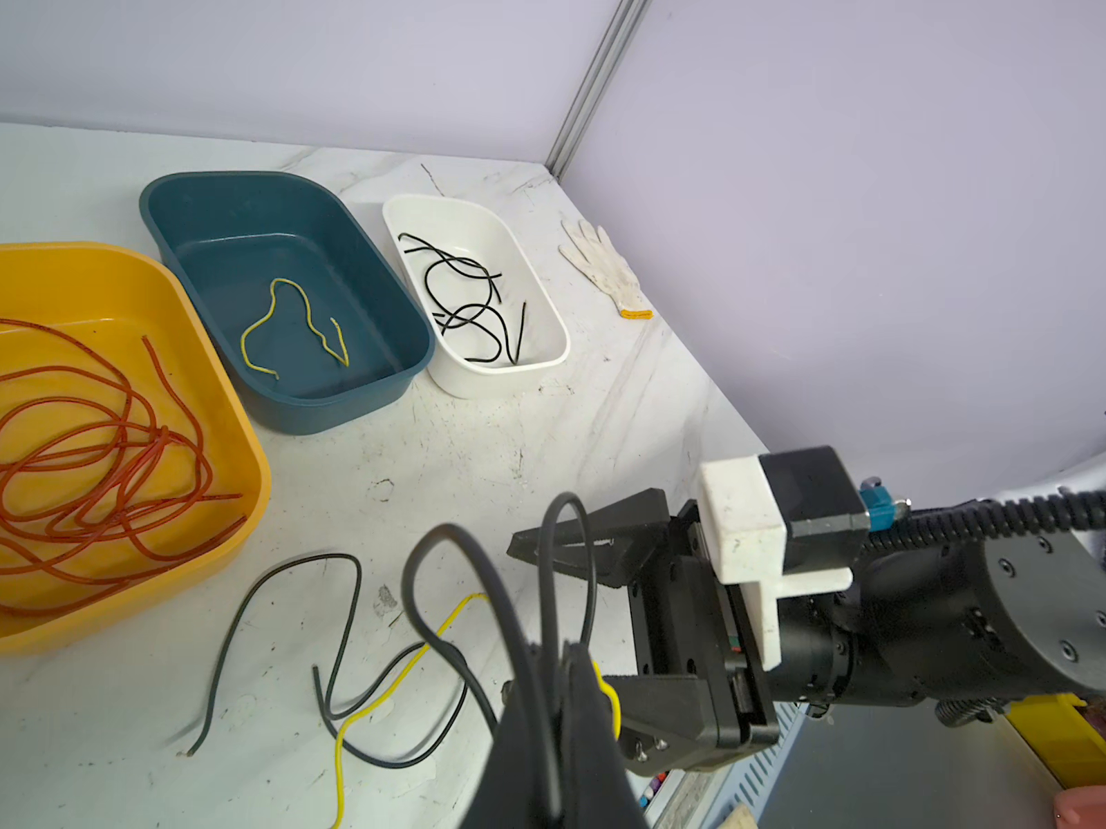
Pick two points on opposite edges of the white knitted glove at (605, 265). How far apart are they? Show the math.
Actual size ≈ 21.4 cm
Edges: (563, 222), (652, 313)
Apparent size = √((652 − 563)² + (313 − 222)²) = 127 px
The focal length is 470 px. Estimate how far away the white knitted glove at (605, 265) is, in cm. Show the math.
Depth = focal length × actual size ÷ apparent size = 470 × 21.4 ÷ 127 = 79.2 cm
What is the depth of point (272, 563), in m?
0.338
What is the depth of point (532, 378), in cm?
50.7
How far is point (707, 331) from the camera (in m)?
0.832
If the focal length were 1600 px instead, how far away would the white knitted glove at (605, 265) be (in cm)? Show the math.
Depth = focal length × actual size ÷ apparent size = 1600 × 21.4 ÷ 127 = 269.6 cm
